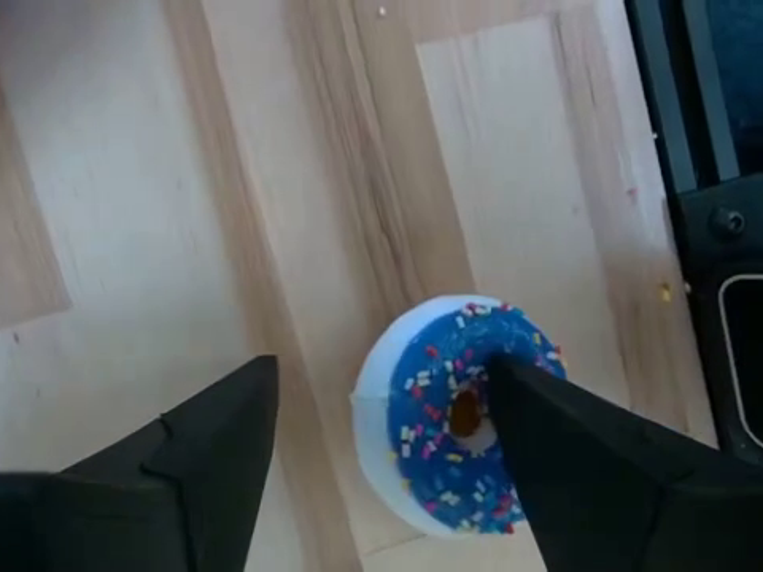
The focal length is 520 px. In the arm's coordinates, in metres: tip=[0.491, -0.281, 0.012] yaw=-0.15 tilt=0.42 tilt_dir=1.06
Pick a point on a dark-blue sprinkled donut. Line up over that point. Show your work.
Dark-blue sprinkled donut: at (453, 417)
Where the gripper would land: (390, 382)
Error right in the picture ≈ 0.010 m
Error up in the picture ≈ -0.006 m
Picture right, in the arm's axes = (cos(yaw), sin(yaw)) = (cos(-0.15), sin(-0.15)) = (0.989, -0.149)
Picture up, in the arm's axes = (-sin(yaw), cos(yaw)) = (0.149, 0.989)
Move = error right × picture right + error up × picture up = 0.010 × (0.989, -0.149) + (-0.006) × (0.149, 0.989) = (0.009, -0.007) m
Goal = tip + move = (0.491, -0.281) + (0.009, -0.007) = (0.500, -0.288) m
Distance to move = √(0.009² + (-0.007)²) = 0.011 m
Already lined up (within 0.02 m)? 0.011 < 0.02, so yes
